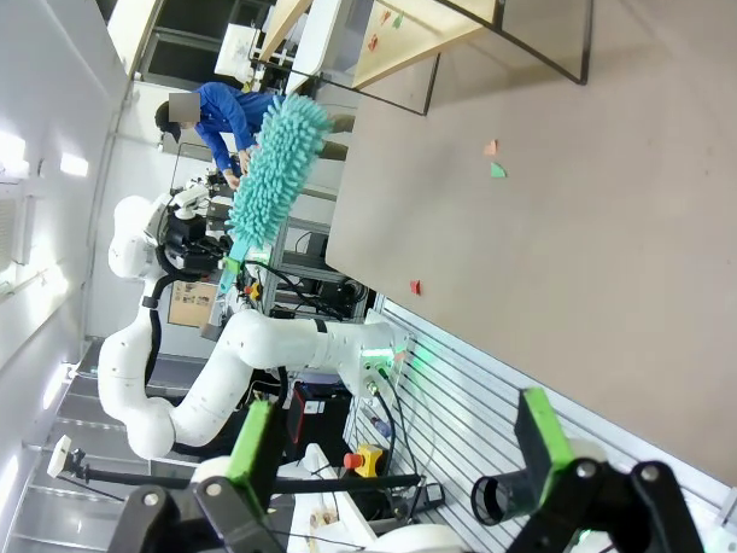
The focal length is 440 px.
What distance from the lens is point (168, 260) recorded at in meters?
0.81

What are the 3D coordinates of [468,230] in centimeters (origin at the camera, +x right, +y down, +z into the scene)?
(15.4, -7.2, 65.2)

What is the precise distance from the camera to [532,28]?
0.55 m

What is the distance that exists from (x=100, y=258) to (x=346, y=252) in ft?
18.53

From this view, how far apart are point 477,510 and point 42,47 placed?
358.4 cm

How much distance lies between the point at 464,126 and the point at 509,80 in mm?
119

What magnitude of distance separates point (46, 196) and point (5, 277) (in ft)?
3.34

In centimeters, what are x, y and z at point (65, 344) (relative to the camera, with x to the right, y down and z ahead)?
(-373.7, 82.3, 437.9)

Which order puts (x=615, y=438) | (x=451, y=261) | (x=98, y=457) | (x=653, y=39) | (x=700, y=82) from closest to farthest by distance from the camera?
(x=700, y=82)
(x=653, y=39)
(x=615, y=438)
(x=451, y=261)
(x=98, y=457)

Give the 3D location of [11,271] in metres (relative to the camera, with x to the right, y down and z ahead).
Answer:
(-2.757, -0.054, 2.527)

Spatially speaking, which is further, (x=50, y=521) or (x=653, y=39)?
(x=50, y=521)

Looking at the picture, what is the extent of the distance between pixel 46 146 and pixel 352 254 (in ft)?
11.26

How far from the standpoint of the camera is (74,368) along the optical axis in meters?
4.50

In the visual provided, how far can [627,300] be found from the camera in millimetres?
390

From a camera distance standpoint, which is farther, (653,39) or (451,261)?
(451,261)

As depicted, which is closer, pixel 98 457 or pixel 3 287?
pixel 3 287

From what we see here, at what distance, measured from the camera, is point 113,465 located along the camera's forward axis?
3.19 metres

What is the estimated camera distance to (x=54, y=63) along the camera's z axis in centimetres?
248.1

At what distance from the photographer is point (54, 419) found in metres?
3.41

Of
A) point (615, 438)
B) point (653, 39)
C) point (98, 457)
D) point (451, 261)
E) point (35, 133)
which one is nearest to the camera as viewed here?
point (653, 39)

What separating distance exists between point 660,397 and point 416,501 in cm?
60.6

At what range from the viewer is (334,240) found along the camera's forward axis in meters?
1.16

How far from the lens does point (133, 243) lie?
0.81 meters
